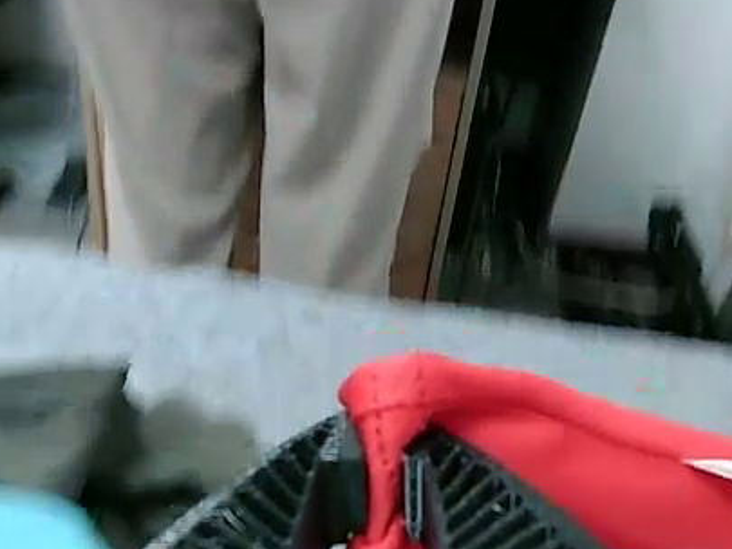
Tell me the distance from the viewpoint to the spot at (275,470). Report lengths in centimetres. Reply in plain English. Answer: The spot at (275,470) sits 11.6 cm from the camera.
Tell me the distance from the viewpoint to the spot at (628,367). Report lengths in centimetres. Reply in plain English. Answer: The spot at (628,367) sits 46.6 cm from the camera.
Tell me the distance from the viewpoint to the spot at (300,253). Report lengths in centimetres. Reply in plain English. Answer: The spot at (300,253) sits 82.4 cm from the camera.
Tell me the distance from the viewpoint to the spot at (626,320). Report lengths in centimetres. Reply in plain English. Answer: The spot at (626,320) sits 126.9 cm from the camera.
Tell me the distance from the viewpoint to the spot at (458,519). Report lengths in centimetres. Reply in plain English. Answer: The spot at (458,519) sits 10.4 cm from the camera.
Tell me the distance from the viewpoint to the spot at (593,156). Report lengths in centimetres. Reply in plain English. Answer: The spot at (593,156) sits 139.2 cm from the camera.
